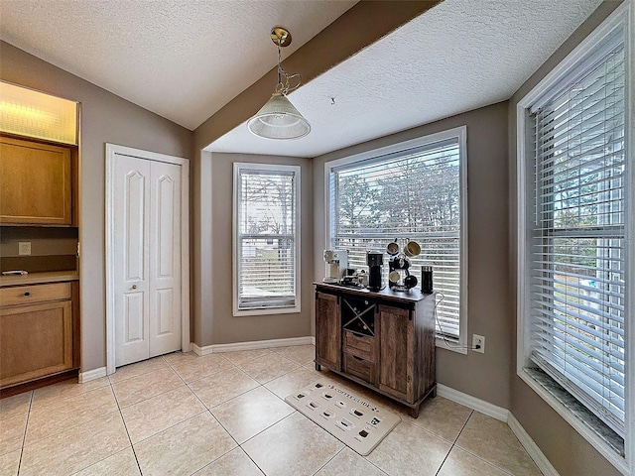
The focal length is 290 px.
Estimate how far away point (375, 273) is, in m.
2.506
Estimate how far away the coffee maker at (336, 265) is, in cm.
279.5
